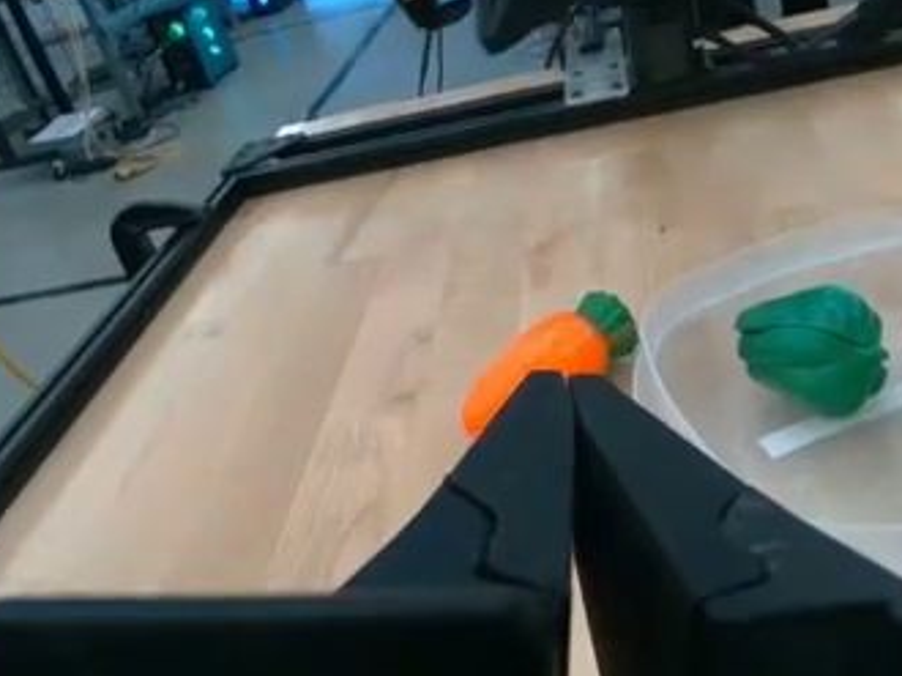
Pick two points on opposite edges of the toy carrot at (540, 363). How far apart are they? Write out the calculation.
True span ≈ 8.5 cm
Endpoints: (466, 403), (630, 315)
Span in the image = √((630 - 466)² + (403 - 315)²) = 186 px
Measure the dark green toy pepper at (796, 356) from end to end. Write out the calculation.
True span ≈ 5.1 cm
Endpoints: (746, 365), (881, 342)
Span in the image = √((881 - 746)² + (365 - 342)²) = 137 px
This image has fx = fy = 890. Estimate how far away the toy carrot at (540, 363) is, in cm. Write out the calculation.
Depth = focal length × true span / span in the image = 890 × 8.5 / 186 = 40.7 cm
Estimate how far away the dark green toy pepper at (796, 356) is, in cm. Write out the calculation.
Depth = focal length × true span / span in the image = 890 × 5.1 / 137 = 33.1 cm
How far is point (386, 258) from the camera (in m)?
0.584
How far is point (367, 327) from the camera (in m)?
0.509
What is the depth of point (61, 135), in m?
3.686
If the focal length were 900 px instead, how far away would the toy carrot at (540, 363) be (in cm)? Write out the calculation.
Depth = focal length × true span / span in the image = 900 × 8.5 / 186 = 41.1 cm
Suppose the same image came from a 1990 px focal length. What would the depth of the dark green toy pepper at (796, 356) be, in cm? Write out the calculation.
Depth = focal length × true span / span in the image = 1990 × 5.1 / 137 = 74.1 cm
